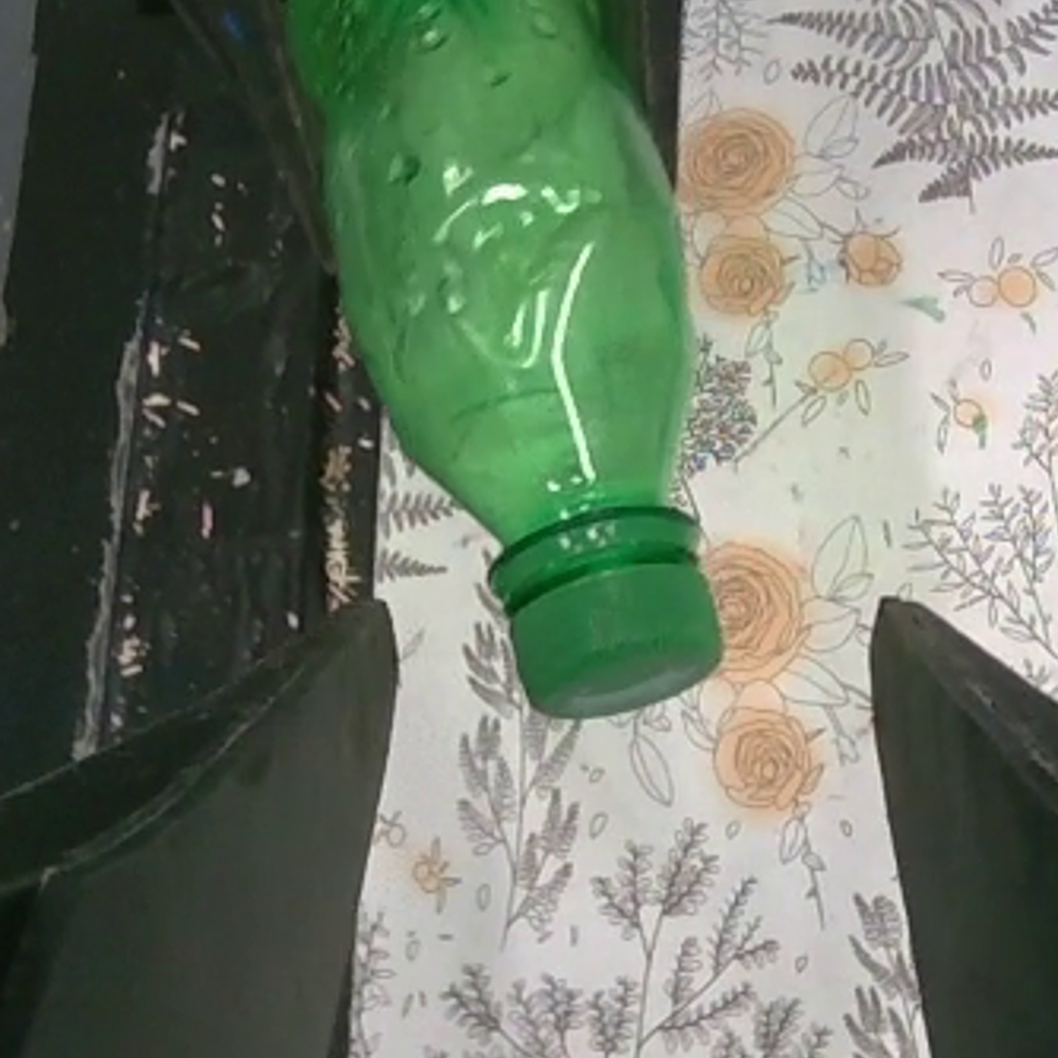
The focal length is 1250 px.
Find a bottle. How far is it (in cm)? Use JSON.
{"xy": [498, 194], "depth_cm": 18.6}
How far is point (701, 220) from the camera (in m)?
0.395
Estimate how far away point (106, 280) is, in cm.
42.9
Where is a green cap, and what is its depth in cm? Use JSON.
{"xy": [619, 638], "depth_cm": 16.8}
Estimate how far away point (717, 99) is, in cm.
40.9
